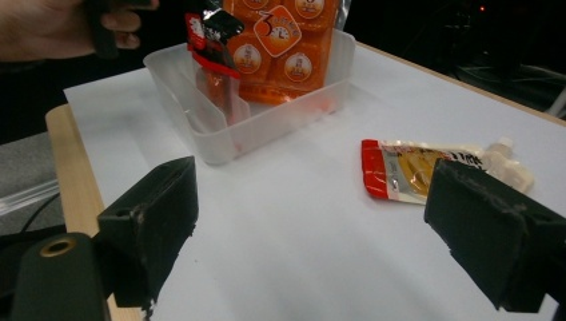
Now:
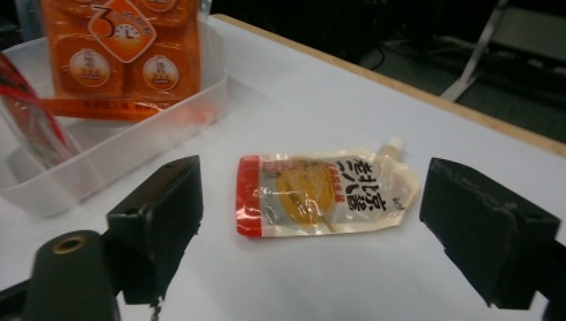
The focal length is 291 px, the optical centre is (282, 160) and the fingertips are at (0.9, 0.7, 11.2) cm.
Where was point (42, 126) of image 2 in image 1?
[229, 94]
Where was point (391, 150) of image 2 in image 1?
[502, 148]
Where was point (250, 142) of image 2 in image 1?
[365, 130]
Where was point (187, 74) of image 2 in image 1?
[318, 70]
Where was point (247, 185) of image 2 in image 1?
[372, 159]
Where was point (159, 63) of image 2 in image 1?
[299, 59]
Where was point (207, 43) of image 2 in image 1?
[337, 47]
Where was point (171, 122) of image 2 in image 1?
[304, 107]
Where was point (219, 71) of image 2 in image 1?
[344, 71]
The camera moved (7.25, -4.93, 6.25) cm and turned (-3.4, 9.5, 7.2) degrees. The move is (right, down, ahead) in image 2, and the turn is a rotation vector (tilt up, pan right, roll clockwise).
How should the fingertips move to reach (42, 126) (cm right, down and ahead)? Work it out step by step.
In image 1: (229, 94)
Lens distortion: small
With the camera's turn undone = (229, 94) rotated by (3.4, -9.5, -7.2) degrees = (166, 83)
Shift in x = 166 - 42 = 124 px
Pixels from centre = 166 - 282 = -116 px
Depth = (focal length * move right - pixels from centre * move ahead) / shift = (291 * 7.25 - (-116) * 6.25) / 124 = (2109.75 - (-725)) / 124 = 2834.75 / 124 = 22.9 cm
Right of the camera ~ -19.1 cm
Down from the camera ~ -2.7 cm
Offset = (right, down, depth) - fingertips = (-19.1, -2.7, 22.9) - (0.9, 0.7, 11.2) = (-20.0, -3.4, 11.7) cm
Between the fingers? no
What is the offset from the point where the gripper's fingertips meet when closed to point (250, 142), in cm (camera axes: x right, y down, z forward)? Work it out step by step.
In image 1: (365, 130)
Lens distortion: small
With the camera's turn undone = (365, 130) rotated by (3.4, -9.5, -7.2) degrees = (310, 107)
Shift in x = 310 - 250 = 60 px
Pixels from centre = 310 - 282 = 28 px
Depth = (focal length * move right - pixels from centre * move ahead) / shift = (291 * 7.25 - 28 * 6.25) / 60 = (2109.75 - 175) / 60 = 1934.75 / 60 = 32.2 cm
Right of the camera = (x - centre x) * depth / focal length = (250 - 282) * 32.2 / 291 = -3.5 cm
Down from the camera = (y - centre y) * depth / focal length = (142 - 160) * 32.2 / 291 = -2.0 cm
Offset = (right, down, depth) - fingertips = (-3.5, -2.0, 32.2) - (0.9, 0.7, 11.2) = (-4.4, -2.7, 21.0) cm
Between the fingers? no
